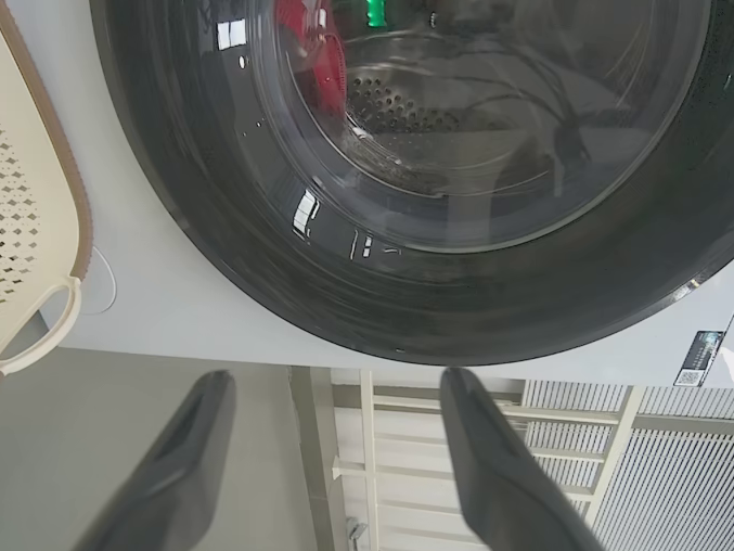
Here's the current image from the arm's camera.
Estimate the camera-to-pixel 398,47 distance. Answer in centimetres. 46.8
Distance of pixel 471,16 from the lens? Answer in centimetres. 44.2
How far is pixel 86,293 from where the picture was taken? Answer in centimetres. 54.5
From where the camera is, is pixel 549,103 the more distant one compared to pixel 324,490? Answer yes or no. No.
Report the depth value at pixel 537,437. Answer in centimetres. 178.8
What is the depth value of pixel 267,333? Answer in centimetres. 54.7
